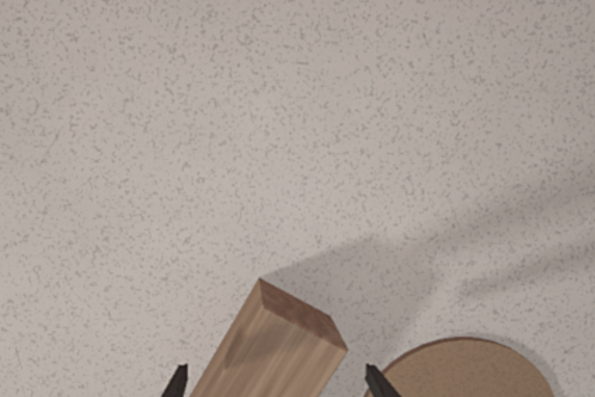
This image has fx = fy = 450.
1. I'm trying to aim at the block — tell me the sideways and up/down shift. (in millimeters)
It needs 9mm left and 10mm down.
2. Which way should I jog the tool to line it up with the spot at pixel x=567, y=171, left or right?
Confirmed: right.
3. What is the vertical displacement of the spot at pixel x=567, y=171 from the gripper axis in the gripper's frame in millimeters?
Should be 74mm up.
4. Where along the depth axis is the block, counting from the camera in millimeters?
Depth: 173mm.
